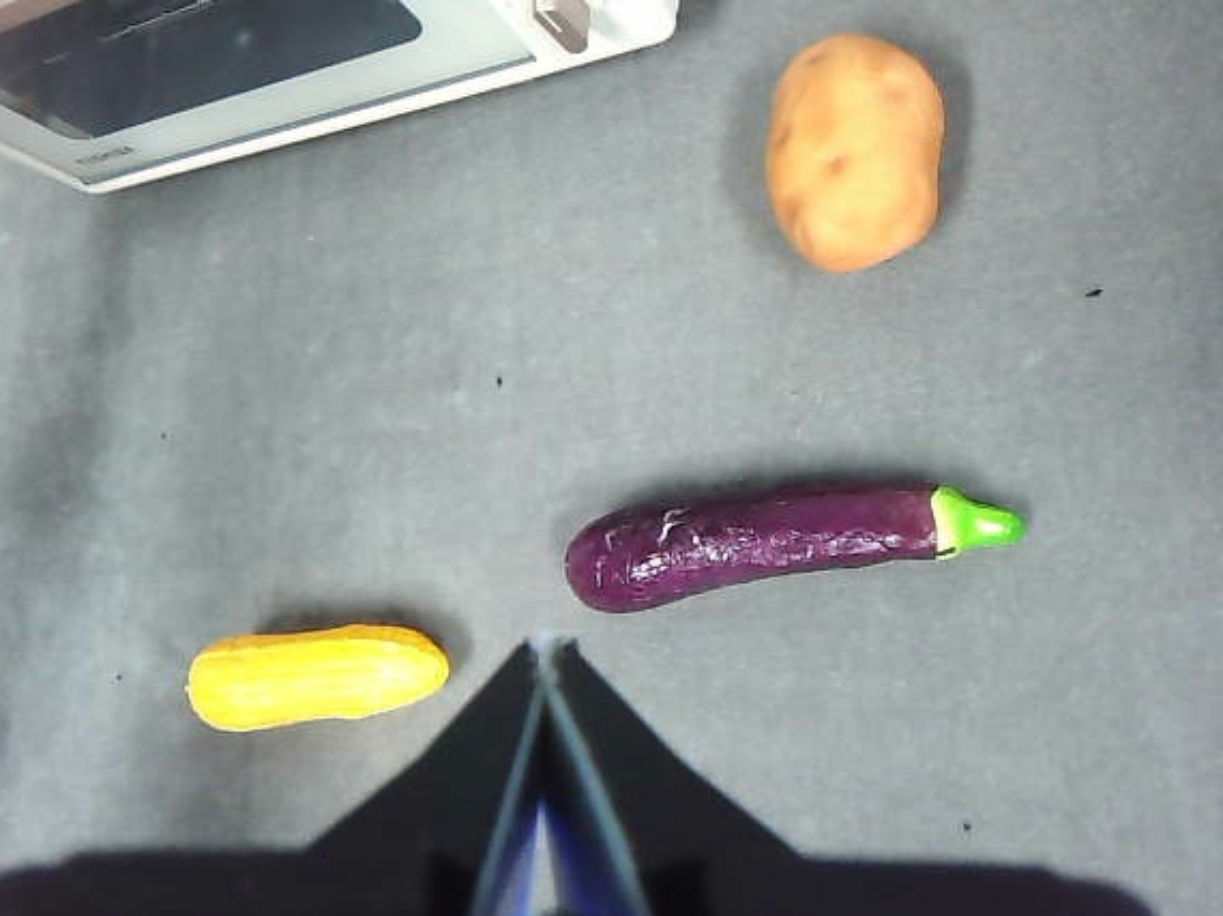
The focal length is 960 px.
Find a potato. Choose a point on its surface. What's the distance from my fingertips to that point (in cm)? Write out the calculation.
Where the fingertips would meet: at (552, 663), depth ≈ 13.4 cm
Potato: at (859, 121), depth ≈ 35.2 cm
Ahead = object depth − fingertip depth = 35.2 − 13.4 = 21.8 cm
Right of the fingertips ≈ 11.1 cm
Down from the fingertips ≈ -15.5 cm
Total distance = √(ahead² + right² + down²) = √(21.8² + 11.1² + (-15.5)²) = 29.0 cm
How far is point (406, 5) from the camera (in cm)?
40.1
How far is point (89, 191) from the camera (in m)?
0.57
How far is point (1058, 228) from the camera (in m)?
0.37
